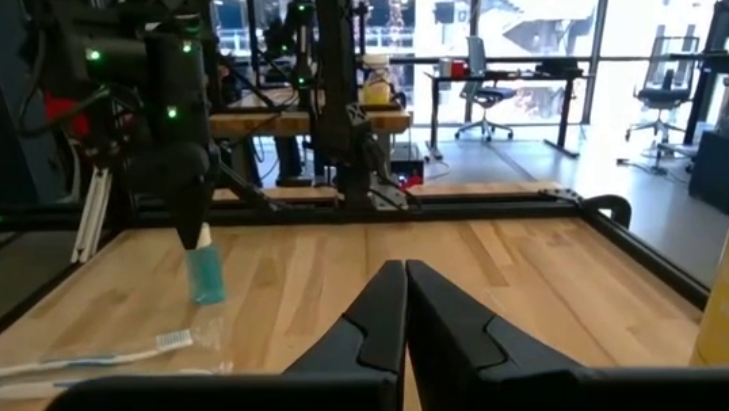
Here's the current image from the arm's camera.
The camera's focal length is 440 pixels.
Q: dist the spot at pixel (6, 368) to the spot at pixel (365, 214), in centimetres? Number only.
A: 45.2
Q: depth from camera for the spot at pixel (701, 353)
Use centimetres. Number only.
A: 27.5
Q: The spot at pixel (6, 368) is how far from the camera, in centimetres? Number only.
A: 38.5
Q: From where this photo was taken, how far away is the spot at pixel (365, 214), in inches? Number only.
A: 26.9
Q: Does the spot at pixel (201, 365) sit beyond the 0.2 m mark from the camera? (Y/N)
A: Y
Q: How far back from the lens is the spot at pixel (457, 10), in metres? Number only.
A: 4.291
